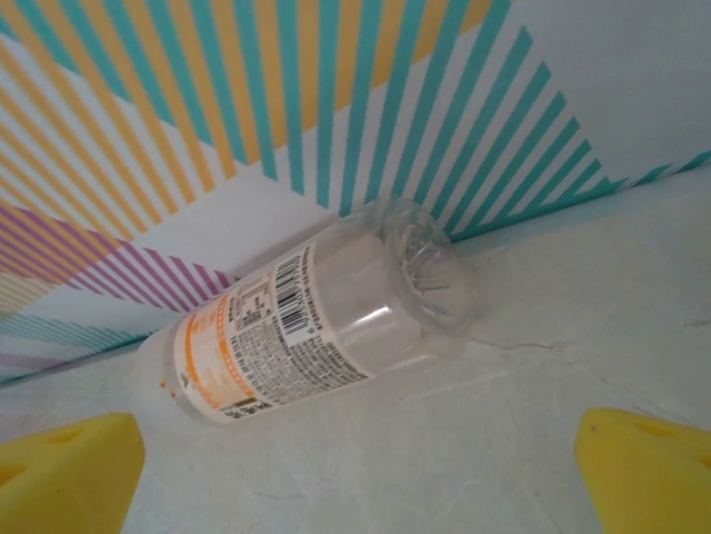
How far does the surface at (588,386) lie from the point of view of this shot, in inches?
about 5.1 inches

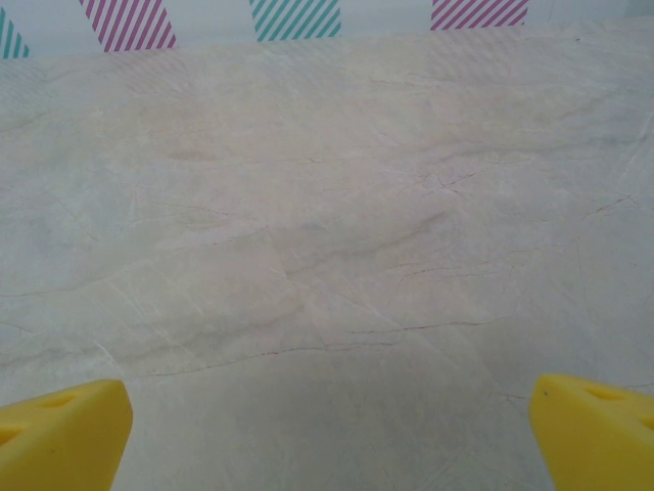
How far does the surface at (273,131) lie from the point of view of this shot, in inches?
about 11.6 inches

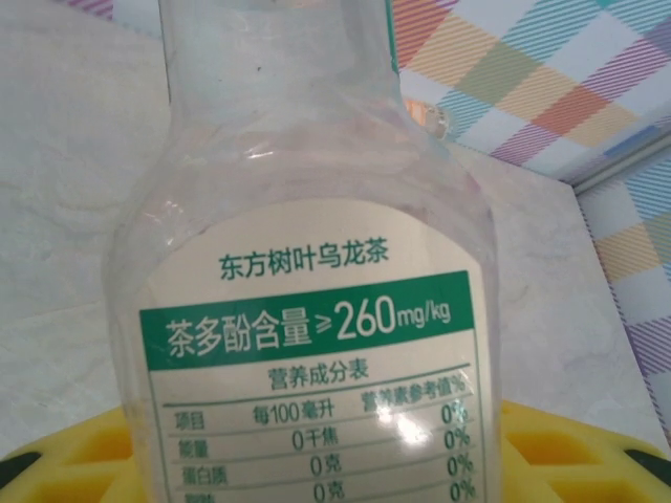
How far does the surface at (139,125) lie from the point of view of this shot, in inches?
about 16.3 inches

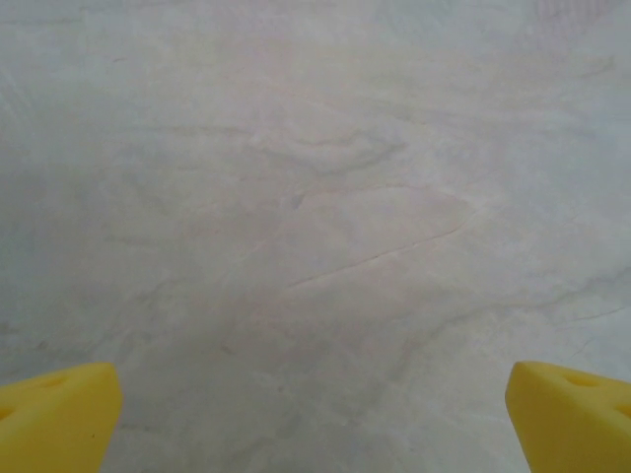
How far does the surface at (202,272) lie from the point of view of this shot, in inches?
about 7.3 inches

